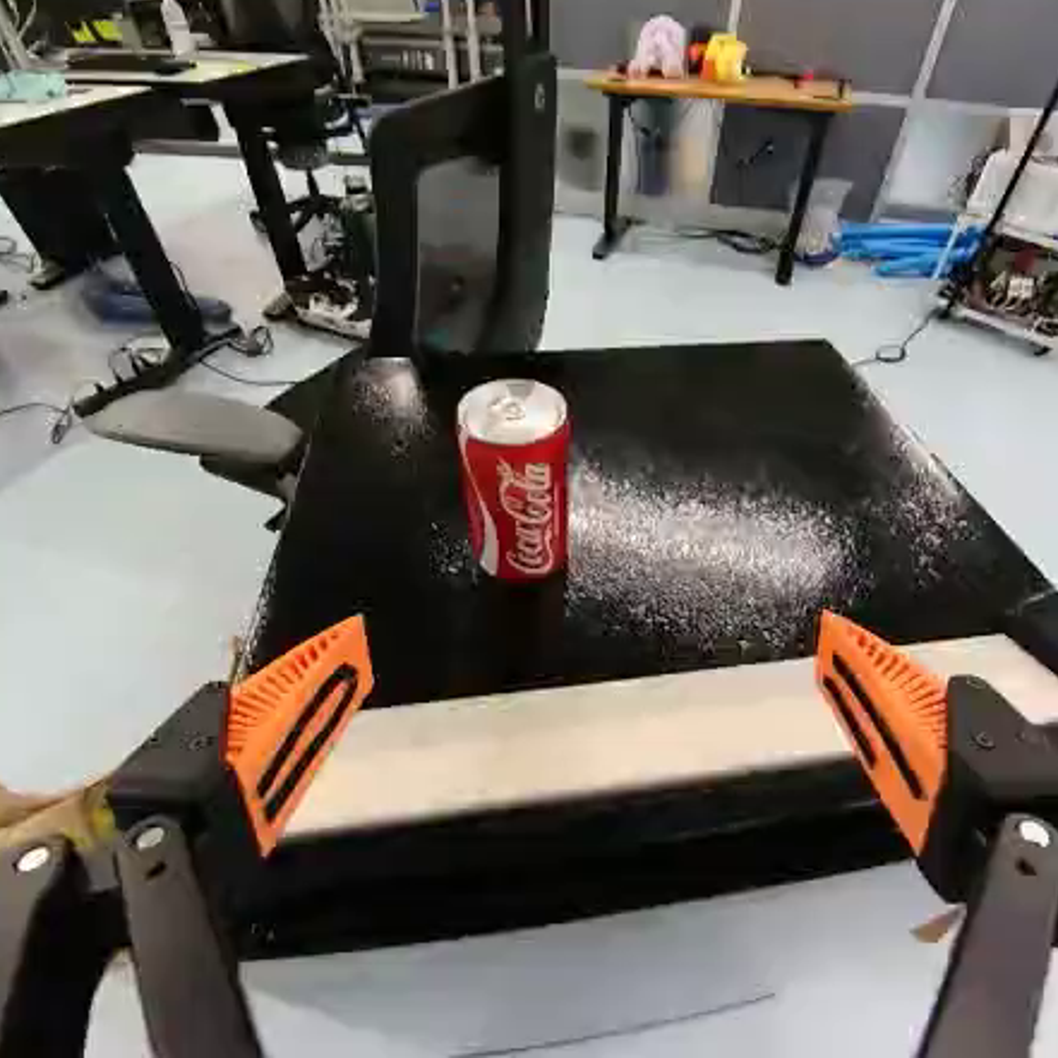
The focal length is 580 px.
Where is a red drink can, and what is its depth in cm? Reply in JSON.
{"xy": [512, 421], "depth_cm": 28.2}
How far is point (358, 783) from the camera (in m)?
0.261
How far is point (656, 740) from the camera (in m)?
0.273
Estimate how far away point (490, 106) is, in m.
0.580
